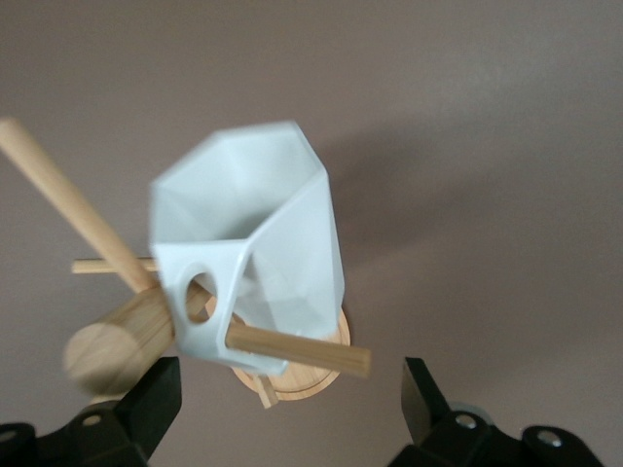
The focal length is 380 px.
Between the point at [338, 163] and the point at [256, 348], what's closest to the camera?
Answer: the point at [256, 348]
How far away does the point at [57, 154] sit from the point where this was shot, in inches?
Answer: approx. 15.2 inches
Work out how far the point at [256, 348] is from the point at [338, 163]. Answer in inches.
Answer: approx. 11.3 inches
